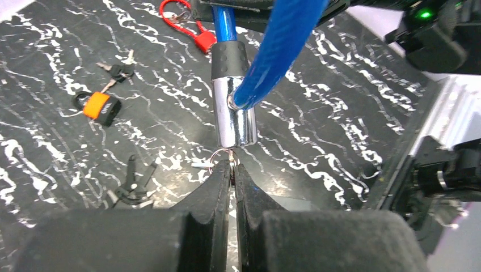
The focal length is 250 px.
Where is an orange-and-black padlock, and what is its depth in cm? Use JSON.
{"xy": [101, 106], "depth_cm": 38.8}
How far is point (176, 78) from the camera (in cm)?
45.0
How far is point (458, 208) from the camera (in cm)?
49.7
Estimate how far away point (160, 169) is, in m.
0.404
